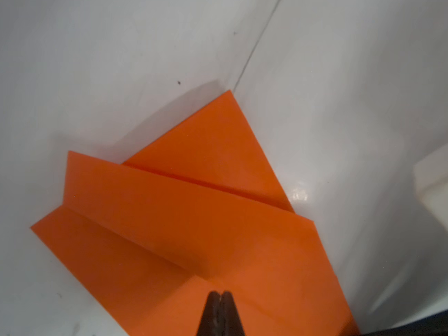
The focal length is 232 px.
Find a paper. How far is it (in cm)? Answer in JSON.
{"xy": [196, 224], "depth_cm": 10.6}
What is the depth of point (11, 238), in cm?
9.6
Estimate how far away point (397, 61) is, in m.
0.11
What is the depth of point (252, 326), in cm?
12.3
